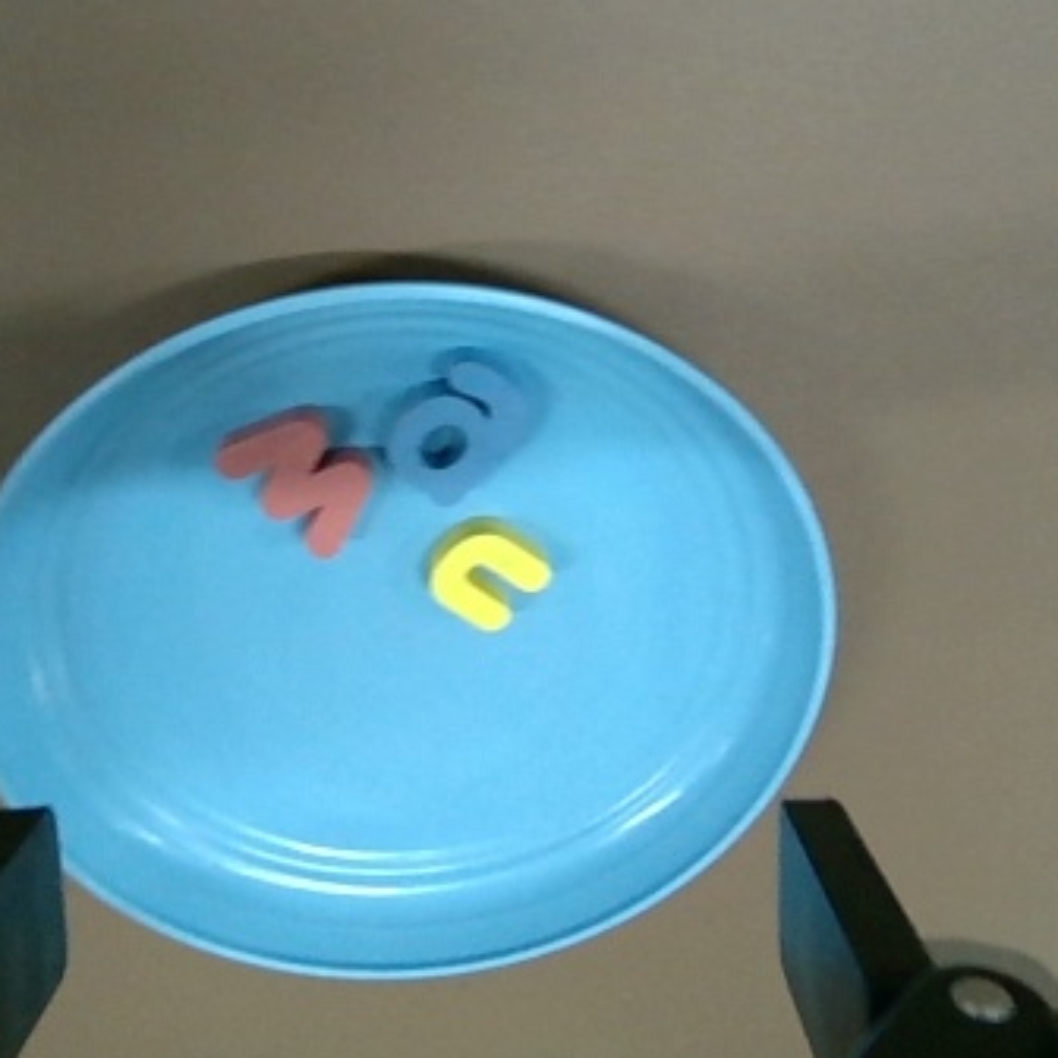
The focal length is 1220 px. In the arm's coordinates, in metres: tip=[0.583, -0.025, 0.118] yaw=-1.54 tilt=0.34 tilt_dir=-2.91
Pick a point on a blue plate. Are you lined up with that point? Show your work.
Blue plate: at (297, 766)
Where the gripper would land: (411, 418)
Offset right in the image ≈ -0.034 m
Offset up in the image ≈ -0.099 m
Image right, in the arm's axes = (cos(yaw), sin(yaw)) = (cos(-1.54), sin(-1.54)) = (0.031, -1.000)
Image up, in the arm's axes = (-sin(yaw), cos(yaw)) = (1.000, 0.031)
Move = offset right * image right + offset up * image up = -0.034 * (0.031, -1.000) + (-0.099) * (1.000, 0.031) = (-0.100, 0.031) m
New position = tip + move = (0.583, -0.025) + (-0.100, 0.031) = (0.483, 0.006) m
Distance to move = sqrt((-0.100)^2 + 0.031^2) = 0.105 m
Lined up (within 0.02 m)? 0.105 >= 0.02, so no
